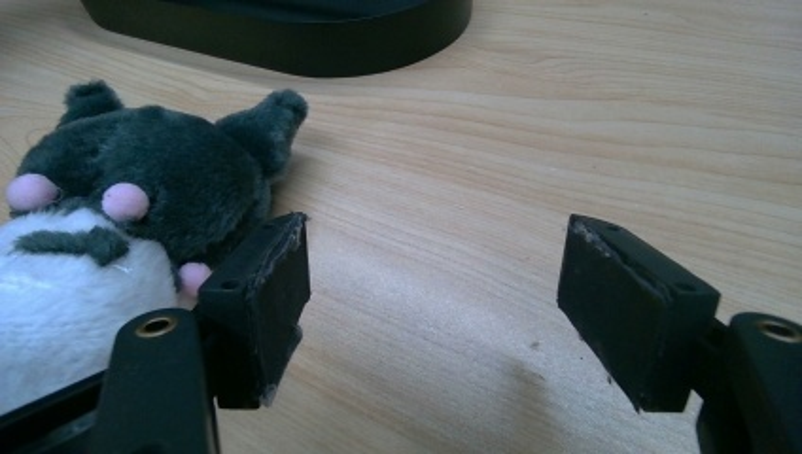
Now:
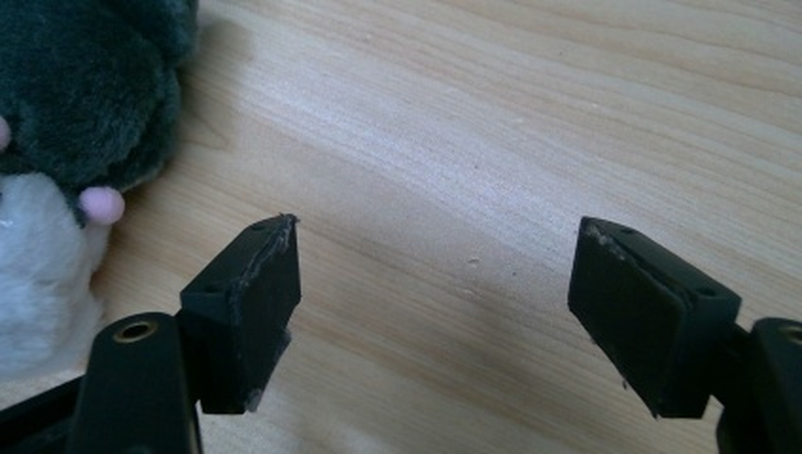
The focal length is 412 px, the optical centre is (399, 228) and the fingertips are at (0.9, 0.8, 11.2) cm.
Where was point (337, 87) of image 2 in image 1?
[399, 200]
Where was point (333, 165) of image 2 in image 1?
[394, 259]
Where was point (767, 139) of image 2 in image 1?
out of view
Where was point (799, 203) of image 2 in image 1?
out of view
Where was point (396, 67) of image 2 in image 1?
[448, 183]
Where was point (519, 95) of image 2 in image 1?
[561, 199]
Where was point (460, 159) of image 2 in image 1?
[513, 253]
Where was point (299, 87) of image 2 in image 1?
[366, 201]
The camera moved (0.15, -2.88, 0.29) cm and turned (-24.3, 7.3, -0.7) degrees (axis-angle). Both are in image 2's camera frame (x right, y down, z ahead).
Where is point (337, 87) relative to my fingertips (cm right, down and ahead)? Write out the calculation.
Match in image 1: (399, 200)
Lens distortion: small
Corrected for the turn = (399, 200) rotated by (24.3, -7.3, 0.7) degrees = (343, 5)
Parallax in y = 5 - 87 = -82 px
Pixels from centre = 5 - 228 = -223 px
Depth = (focal length * move down - pixels from centre * move ahead) / parallax = (412 * (-2.88) - (-223) * 0.29) / (-82) = (-1186.56 - (-64.67)) / (-82) = -1121.89 / (-82) = 13.7 cm
Right of the camera = (x - centre x) * depth / focal length = (337 - 399) * 13.7 / 412 = -2.1 cm
Down from the camera = (y - centre y) * depth / focal length = (87 - 228) * 13.7 / 412 = -4.7 cm
From the fingertips = (right, down, depth) - fingertips = (-2.1, -4.7, 13.7) - (0.9, 0.8, 11.2) = (-3.0, -5.5, 2.5) cm
Is that point where the fingertips would close? no
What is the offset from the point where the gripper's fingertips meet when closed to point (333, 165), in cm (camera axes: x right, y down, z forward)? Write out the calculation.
Match in image 1: (394, 259)
Lens distortion: small
Corrected for the turn = (394, 259) rotated by (24.3, -7.3, 0.7) degrees = (339, 77)
Parallax in y = 77 - 165 = -88 px
Pixels from centre = 77 - 228 = -151 px
Depth = (focal length * move down - pixels from centre * move ahead) / parallax = (412 * (-2.88) - (-151) * 0.29) / (-88) = (-1186.56 - (-43.79)) / (-88) = -1142.77 / (-88) = 13.0 cm
Right of the camera = (x - centre x) * depth / focal length = (333 - 399) * 13.0 / 412 = -2.1 cm
Down from the camera = (y - centre y) * depth / focal length = (165 - 228) * 13.0 / 412 = -2.0 cm
From the fingertips = (right, down, depth) - fingertips = (-2.1, -2.0, 13.0) - (0.9, 0.8, 11.2) = (-3.0, -2.8, 1.8) cm
Is that point where the fingertips would close? no
